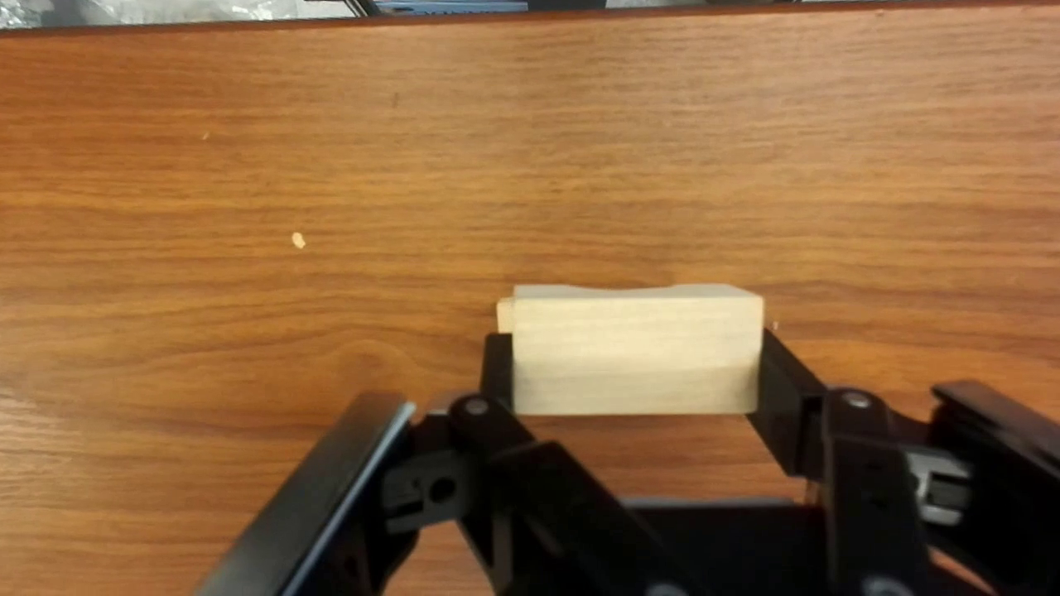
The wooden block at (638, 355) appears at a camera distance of 6 inches.
